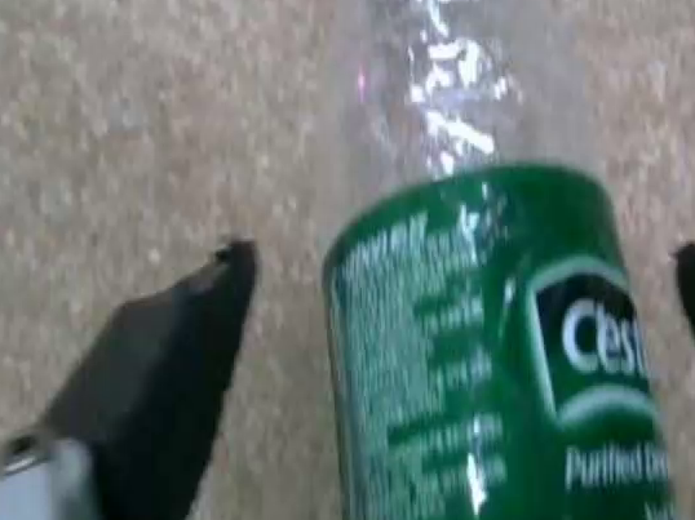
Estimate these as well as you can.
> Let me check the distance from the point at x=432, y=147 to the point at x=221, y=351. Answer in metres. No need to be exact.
0.05 metres
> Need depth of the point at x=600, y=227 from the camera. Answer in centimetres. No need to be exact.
10 centimetres
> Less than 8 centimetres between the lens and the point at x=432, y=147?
no
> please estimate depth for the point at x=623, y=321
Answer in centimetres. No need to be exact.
10 centimetres
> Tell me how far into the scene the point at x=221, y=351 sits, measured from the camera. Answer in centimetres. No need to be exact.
11 centimetres
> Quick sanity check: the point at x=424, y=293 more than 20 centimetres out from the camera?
no
